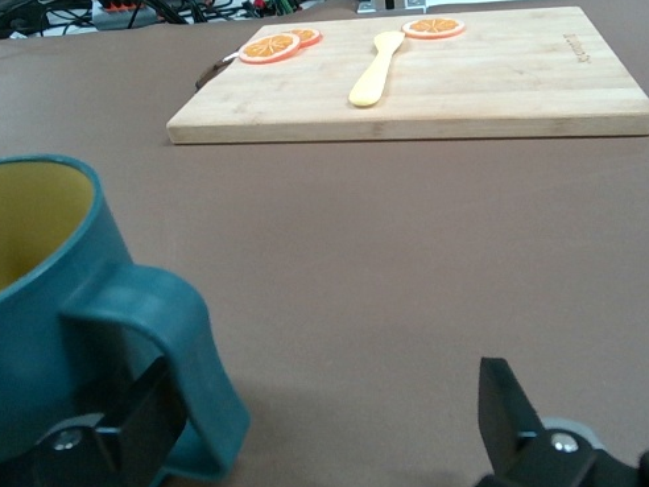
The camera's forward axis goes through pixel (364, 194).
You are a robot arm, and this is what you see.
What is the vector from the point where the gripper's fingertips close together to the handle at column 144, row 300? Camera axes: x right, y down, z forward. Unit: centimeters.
(-4.2, -3.7, -4.2)

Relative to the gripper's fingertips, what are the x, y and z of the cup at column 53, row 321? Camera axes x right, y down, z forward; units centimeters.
(-6.2, -3.3, -4.6)

